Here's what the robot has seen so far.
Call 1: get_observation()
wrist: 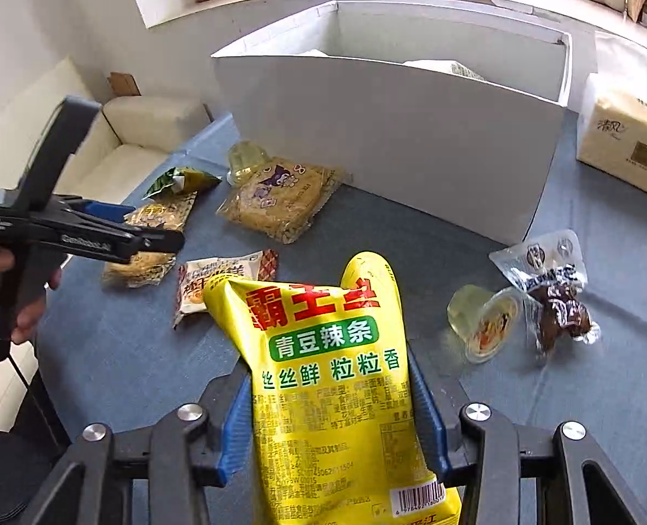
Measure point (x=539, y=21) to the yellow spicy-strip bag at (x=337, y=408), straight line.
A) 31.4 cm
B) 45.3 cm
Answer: B
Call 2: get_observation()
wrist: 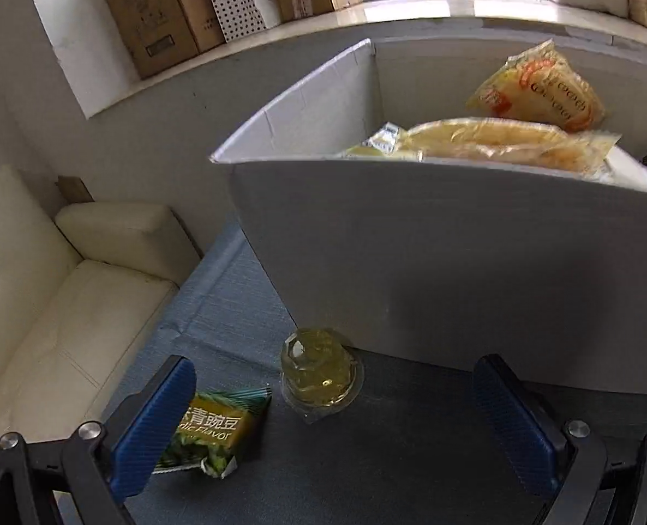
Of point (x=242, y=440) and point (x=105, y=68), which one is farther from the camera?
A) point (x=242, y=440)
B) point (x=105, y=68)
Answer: B
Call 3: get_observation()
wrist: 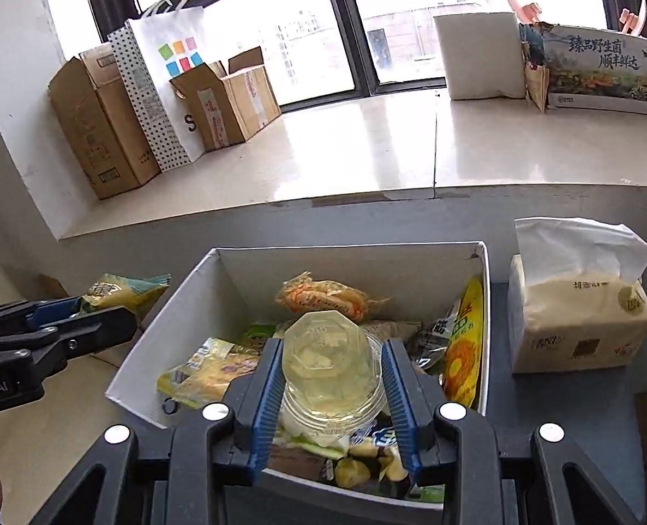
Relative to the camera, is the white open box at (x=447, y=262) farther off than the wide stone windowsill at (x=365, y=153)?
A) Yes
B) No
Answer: B
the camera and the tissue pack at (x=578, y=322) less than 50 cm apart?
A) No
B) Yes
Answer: B
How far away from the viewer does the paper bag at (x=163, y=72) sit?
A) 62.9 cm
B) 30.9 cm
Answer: A
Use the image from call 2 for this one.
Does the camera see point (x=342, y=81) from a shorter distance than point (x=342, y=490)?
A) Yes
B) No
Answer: B
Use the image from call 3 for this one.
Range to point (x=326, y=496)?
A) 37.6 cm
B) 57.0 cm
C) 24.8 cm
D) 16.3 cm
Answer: D
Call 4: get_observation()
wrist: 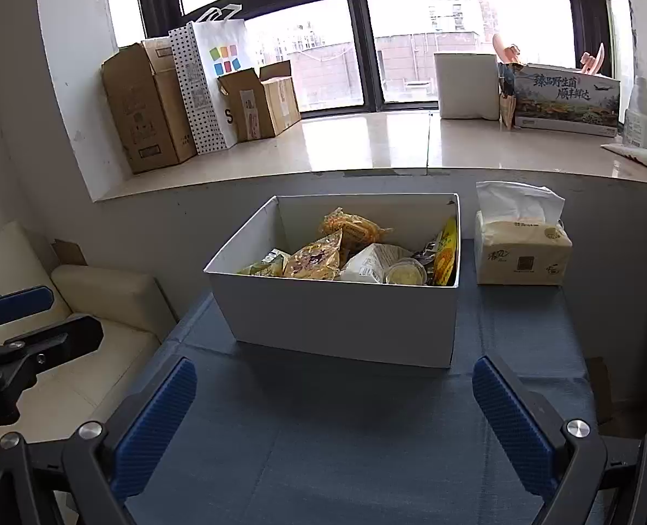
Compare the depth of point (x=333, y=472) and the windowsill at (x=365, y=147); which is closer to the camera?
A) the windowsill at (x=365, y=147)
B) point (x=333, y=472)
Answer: B
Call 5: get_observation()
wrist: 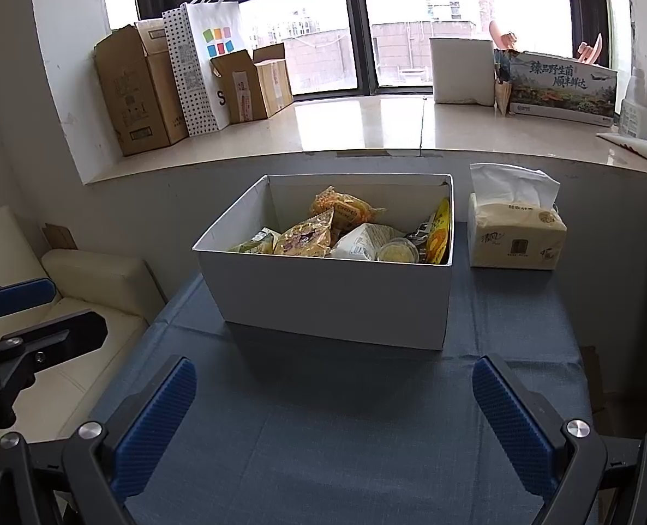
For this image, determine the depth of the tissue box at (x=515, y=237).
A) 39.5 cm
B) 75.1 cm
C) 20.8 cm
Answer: A
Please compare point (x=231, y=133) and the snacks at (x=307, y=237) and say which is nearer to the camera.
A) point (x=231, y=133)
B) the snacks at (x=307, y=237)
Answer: B
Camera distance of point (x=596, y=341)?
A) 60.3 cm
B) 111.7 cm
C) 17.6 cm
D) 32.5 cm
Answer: A
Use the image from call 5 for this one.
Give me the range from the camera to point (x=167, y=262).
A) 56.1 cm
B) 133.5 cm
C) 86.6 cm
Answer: C
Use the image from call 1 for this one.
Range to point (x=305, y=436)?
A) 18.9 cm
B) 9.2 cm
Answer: B
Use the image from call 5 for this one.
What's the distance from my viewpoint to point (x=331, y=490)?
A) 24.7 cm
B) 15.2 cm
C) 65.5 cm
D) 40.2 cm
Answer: A
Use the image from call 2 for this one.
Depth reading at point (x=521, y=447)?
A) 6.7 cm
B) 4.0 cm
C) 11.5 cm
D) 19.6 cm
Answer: A
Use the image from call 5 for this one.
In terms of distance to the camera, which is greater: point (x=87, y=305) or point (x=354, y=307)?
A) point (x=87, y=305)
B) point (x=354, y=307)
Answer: A
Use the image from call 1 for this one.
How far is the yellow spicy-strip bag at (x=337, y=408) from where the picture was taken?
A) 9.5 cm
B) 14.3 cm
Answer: A
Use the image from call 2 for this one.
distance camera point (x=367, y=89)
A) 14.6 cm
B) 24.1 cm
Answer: B
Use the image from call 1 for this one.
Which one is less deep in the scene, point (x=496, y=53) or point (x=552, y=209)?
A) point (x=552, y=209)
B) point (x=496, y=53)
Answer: A
